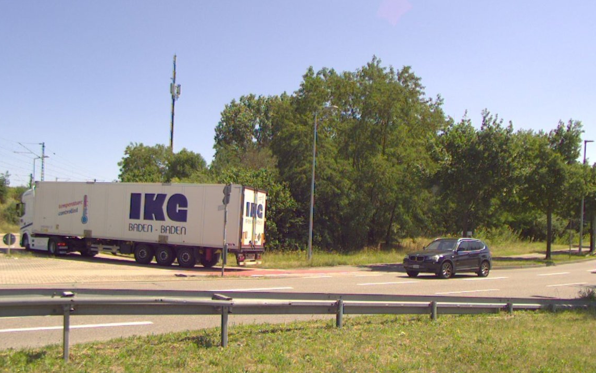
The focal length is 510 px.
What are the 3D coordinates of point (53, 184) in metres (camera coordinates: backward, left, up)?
(-27.65, 13.60, 0.13)

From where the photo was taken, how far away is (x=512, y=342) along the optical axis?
22.8 feet

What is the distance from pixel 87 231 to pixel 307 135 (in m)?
17.3

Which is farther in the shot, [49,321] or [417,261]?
[417,261]

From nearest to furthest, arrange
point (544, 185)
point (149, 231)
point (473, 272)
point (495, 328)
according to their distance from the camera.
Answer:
point (495, 328) → point (473, 272) → point (149, 231) → point (544, 185)

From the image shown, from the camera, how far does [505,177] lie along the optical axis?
29.7 metres

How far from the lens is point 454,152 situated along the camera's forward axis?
2981cm

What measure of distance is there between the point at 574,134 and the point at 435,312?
32.4m

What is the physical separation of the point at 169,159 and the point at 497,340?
41601 millimetres

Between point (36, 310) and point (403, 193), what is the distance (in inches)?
1305

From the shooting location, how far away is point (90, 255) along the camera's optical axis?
2705 centimetres

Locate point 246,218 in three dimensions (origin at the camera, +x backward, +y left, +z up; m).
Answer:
(-23.40, 2.37, -1.40)

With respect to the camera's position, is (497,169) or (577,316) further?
(497,169)

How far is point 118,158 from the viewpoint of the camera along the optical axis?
50432 mm

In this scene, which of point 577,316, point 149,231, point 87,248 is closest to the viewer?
point 577,316

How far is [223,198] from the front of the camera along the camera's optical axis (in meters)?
20.0

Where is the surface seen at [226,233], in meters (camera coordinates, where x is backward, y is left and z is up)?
(-23.68, 3.34, -2.11)

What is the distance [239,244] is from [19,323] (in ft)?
51.0

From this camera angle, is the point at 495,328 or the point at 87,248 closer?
the point at 495,328

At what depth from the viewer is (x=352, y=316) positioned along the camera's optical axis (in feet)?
28.2

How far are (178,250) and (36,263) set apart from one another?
6.72 metres

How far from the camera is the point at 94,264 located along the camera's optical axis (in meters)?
21.1

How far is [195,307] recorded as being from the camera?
6.73 meters
